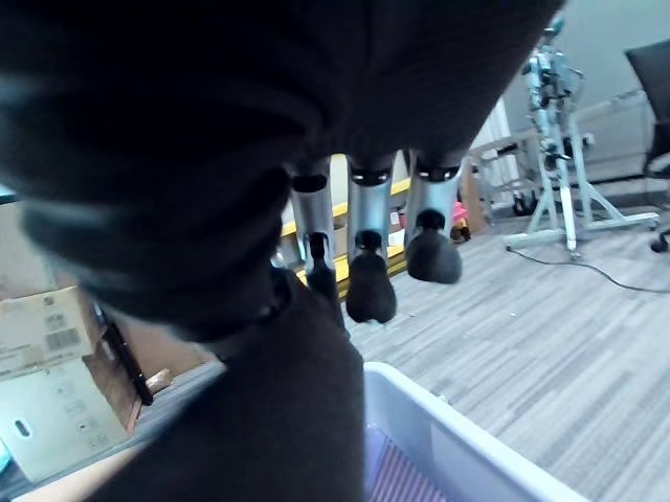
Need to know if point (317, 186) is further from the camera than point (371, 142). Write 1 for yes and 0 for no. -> 1
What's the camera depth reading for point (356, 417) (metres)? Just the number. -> 0.10
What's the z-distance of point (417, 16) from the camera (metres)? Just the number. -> 0.06
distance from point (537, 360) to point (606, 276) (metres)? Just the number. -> 0.75
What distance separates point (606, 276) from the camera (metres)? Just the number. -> 1.50
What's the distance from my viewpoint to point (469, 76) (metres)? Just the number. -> 0.08
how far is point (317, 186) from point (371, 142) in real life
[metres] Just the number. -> 0.04
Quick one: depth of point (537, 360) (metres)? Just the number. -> 1.11
